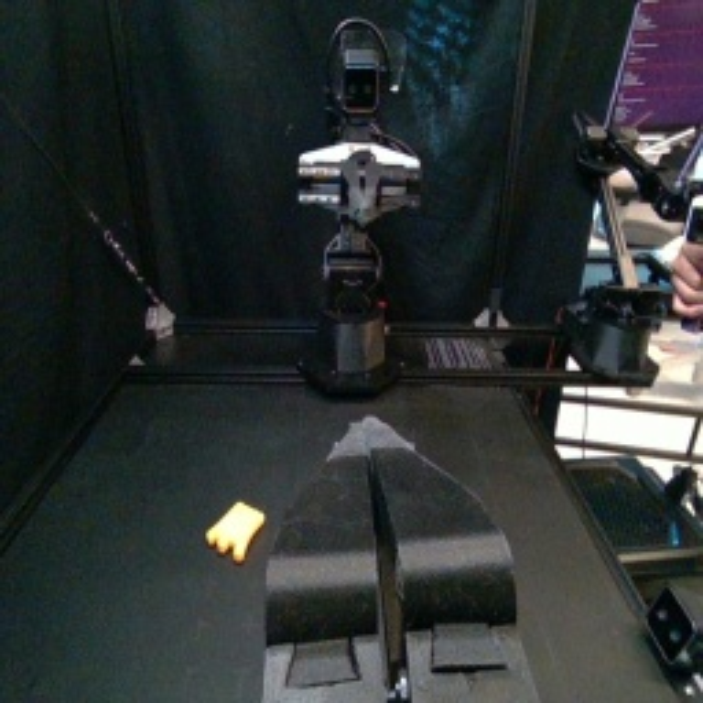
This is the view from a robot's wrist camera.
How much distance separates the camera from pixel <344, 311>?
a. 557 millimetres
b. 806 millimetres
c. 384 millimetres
b.
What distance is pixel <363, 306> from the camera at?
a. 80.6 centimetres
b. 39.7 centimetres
a.
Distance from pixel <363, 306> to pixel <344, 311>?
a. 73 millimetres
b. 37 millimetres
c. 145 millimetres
b.
